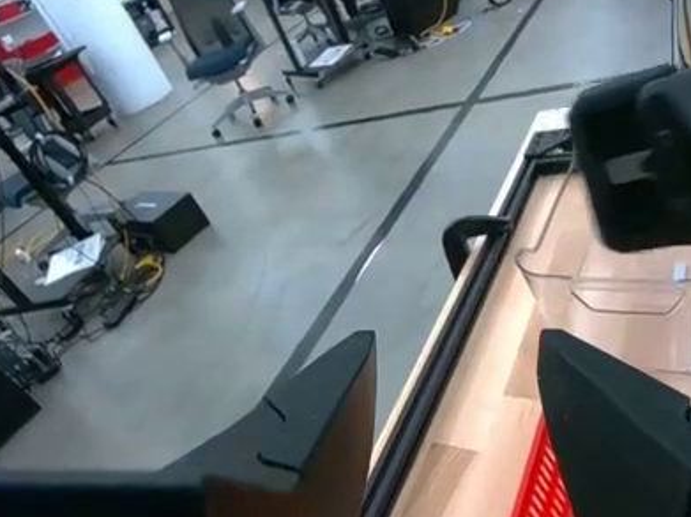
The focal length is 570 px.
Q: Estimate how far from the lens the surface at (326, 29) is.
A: 481.9 centimeters
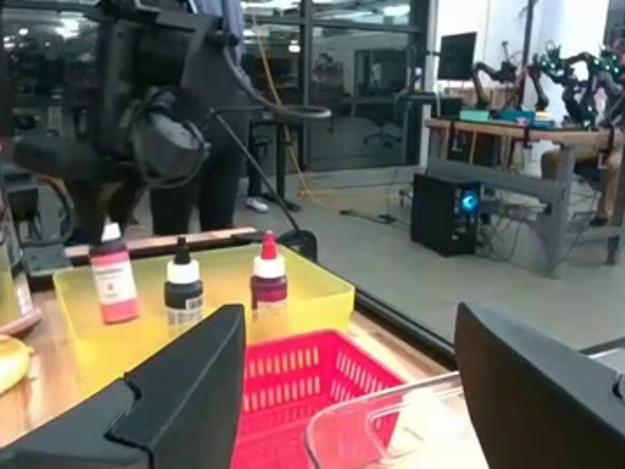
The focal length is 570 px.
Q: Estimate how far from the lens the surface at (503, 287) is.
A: 298.3 centimeters
